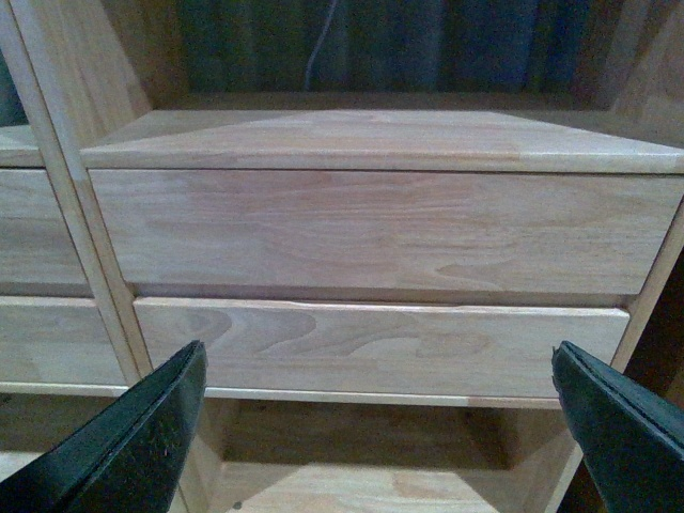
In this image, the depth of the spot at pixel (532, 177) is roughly 38 centimeters.
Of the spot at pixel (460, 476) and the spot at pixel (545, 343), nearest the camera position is the spot at pixel (545, 343).
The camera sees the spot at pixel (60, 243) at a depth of 44 centimeters.
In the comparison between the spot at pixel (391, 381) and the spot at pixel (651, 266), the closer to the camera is the spot at pixel (651, 266).
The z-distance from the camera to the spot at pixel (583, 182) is 38 centimeters.
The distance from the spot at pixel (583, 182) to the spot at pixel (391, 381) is 30 centimeters.
